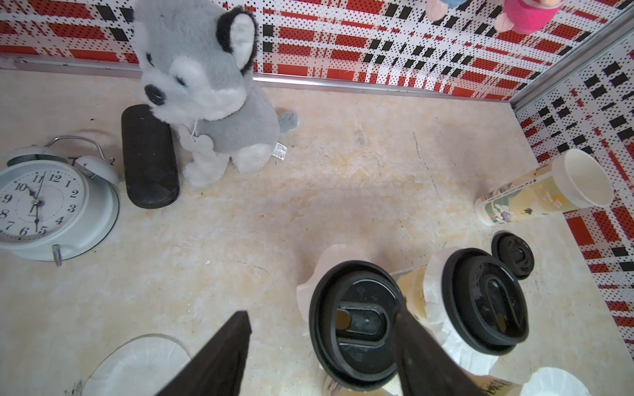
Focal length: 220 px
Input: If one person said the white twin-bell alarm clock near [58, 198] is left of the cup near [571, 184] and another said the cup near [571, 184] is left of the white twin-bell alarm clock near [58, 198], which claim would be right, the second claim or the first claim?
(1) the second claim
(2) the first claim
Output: 2
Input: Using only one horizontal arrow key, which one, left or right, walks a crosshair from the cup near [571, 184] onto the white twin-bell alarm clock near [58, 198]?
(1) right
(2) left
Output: 2
